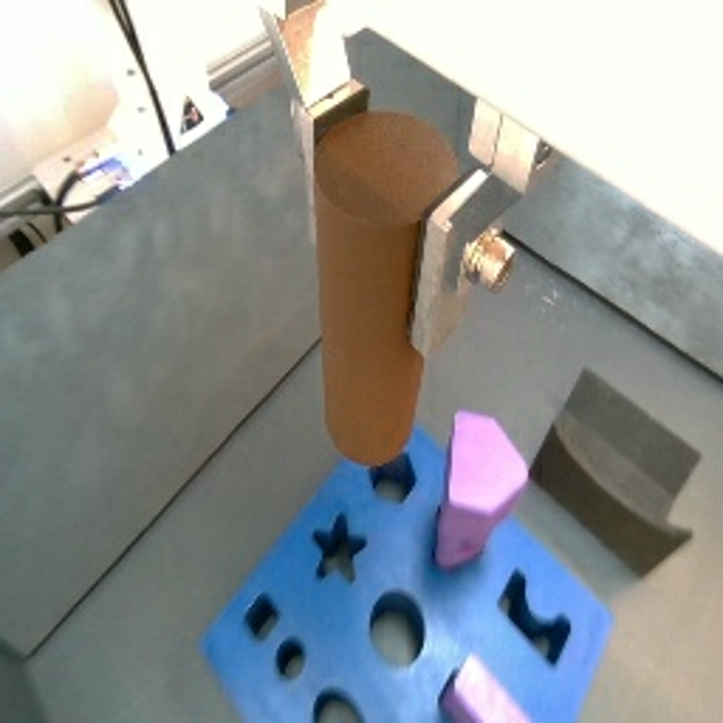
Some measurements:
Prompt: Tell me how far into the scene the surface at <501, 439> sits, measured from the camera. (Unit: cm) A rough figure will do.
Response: 30 centimeters.

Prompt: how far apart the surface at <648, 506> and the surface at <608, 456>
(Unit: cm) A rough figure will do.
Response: 5 centimeters.

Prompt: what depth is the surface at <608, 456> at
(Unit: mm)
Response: 455 millimeters.

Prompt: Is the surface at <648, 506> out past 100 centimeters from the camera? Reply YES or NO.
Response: NO.

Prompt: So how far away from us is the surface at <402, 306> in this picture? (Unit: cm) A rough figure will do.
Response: 14 centimeters.

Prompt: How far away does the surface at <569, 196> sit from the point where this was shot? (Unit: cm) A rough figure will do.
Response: 57 centimeters.

